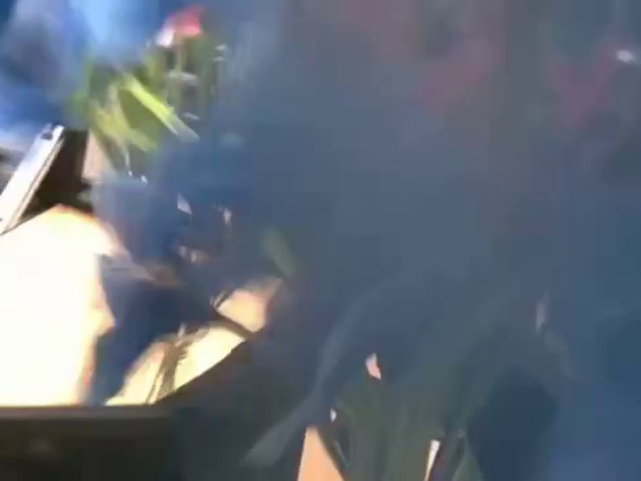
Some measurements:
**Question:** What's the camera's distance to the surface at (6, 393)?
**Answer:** Approx. 0.321 m

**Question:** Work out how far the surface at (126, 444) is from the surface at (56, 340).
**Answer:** Approx. 0.412 m

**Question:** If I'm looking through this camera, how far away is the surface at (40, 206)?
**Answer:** Approx. 0.557 m

